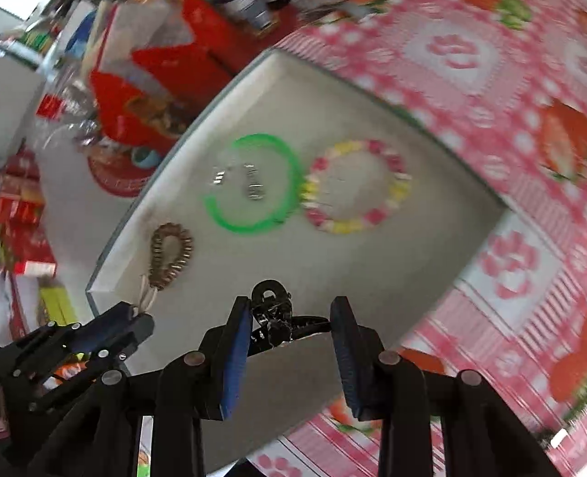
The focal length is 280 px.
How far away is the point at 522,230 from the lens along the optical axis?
145 mm

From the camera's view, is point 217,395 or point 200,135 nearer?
point 217,395

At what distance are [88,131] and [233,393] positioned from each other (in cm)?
61.1

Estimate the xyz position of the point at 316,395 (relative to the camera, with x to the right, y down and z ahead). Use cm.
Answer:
(1.7, 10.9, 17.5)

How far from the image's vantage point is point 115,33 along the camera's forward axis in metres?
0.428

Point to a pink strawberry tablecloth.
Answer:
(526,105)

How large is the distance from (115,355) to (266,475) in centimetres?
16.5

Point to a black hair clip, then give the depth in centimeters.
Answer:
(271, 315), 11.1 centimeters

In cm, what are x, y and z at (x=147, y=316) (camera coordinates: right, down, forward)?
(-10.4, 5.6, 17.7)

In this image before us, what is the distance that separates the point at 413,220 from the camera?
169mm

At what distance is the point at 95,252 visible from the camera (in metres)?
1.136

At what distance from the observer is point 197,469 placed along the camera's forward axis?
41 millimetres

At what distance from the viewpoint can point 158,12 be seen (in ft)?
1.403

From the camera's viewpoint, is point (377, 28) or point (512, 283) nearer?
point (512, 283)

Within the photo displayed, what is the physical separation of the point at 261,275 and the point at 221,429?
14.2cm

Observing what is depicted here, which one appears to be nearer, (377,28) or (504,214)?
(504,214)

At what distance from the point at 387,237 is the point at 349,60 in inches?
6.17

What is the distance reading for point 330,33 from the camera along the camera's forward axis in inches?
8.49

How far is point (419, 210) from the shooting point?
168 mm
